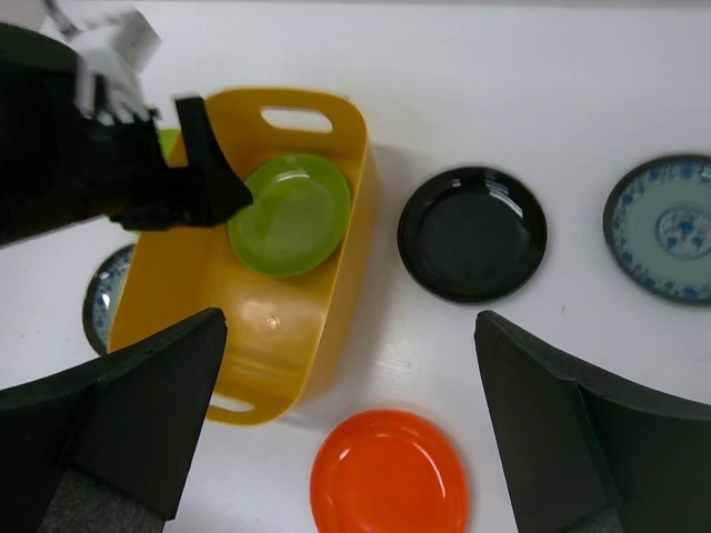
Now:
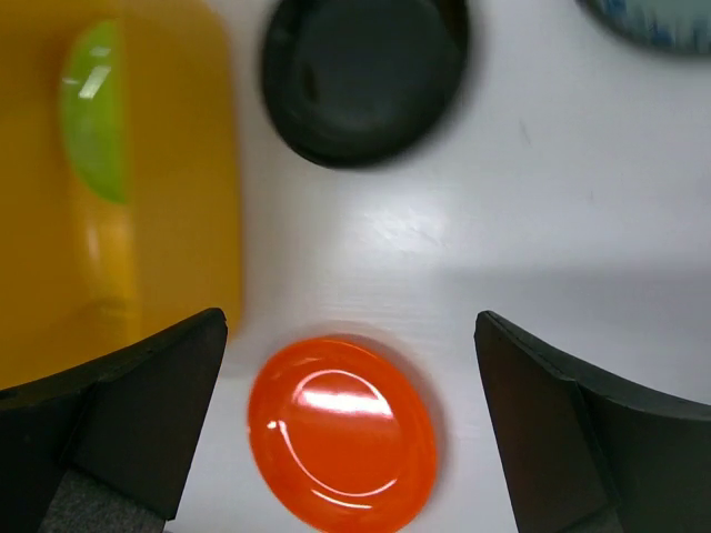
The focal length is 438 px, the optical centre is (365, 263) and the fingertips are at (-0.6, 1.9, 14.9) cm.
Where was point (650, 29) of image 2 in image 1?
[643, 274]
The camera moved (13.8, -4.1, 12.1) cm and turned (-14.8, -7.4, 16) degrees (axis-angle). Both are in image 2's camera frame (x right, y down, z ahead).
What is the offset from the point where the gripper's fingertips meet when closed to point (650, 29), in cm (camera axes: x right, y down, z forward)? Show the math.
Match in image 1: (643, 274)
Lens distortion: small
With the camera's turn undone = (643, 274) rotated by (14.8, 7.4, -16) degrees = (722, 56)
Disparity in x = 722 − 650 = 72 px
Pixels from centre = 722 − 365 = 357 px
Depth = (focal length × move right − pixels from centre × move ahead) ÷ disparity = (438 × 13.8 − 357 × 12.1) ÷ 72 = (6044.4 − 4319.7) ÷ 72 = 1724.7 ÷ 72 = 24.0 cm
Right of the camera ≈ 15.9 cm
Down from the camera ≈ -13.1 cm
Offset = (right, down, depth) − fingertips = (15.9, -13.1, 24.0) − (-0.6, 1.9, 14.9) = (16.5, -15.0, 9.1) cm
Between the fingers? no
